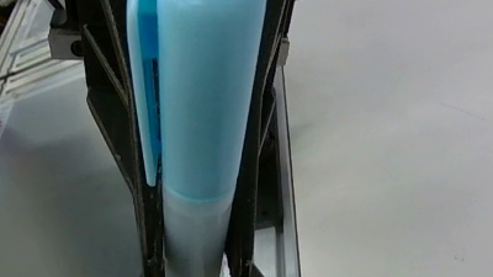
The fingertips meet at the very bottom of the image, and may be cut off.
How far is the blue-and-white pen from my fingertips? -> 10.0 centimetres
